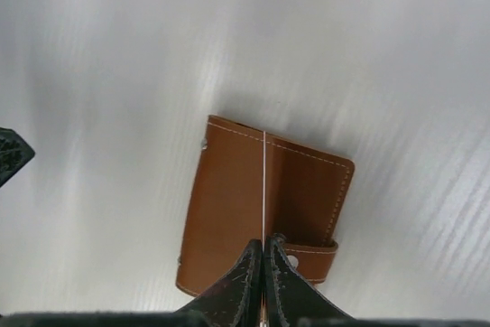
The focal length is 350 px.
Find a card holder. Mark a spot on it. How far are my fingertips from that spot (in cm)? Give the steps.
Where the fingertips would meet: at (264, 246), depth ~ 14.9 cm
Card holder: at (308, 179), depth ~ 17.5 cm
Ahead = object depth - fingertip depth = 17.5 - 14.9 = 2.6 cm
Right of the fingertips ~ 2.1 cm
Down from the fingertips ~ -2.9 cm
Distance = sqrt(ahead**2 + right**2 + down**2) = sqrt(2.6**2 + 2.1**2 + (-2.9)**2) = 4.4 cm
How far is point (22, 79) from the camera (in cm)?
22.9
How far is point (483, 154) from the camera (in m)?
0.16
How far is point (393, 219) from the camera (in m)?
0.18
